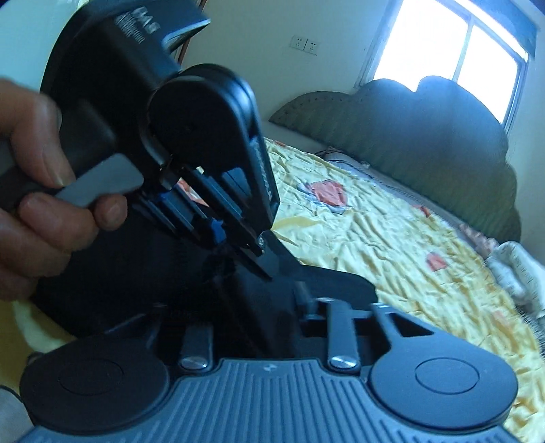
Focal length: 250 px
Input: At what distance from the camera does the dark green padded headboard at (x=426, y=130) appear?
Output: The camera is 1224 millimeters from the dark green padded headboard at (x=426, y=130).
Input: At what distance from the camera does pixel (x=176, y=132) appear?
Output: The camera is 100 millimeters from pixel (x=176, y=132).
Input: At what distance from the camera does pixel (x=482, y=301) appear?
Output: The camera is 329 millimeters from pixel (x=482, y=301).
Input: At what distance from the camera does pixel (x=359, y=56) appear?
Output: The camera is 1178 millimeters from pixel (x=359, y=56).
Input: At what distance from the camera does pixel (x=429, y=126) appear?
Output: The camera is 1210 millimeters from pixel (x=429, y=126).
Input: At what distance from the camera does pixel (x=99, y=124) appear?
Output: The camera is 88 millimeters from pixel (x=99, y=124).
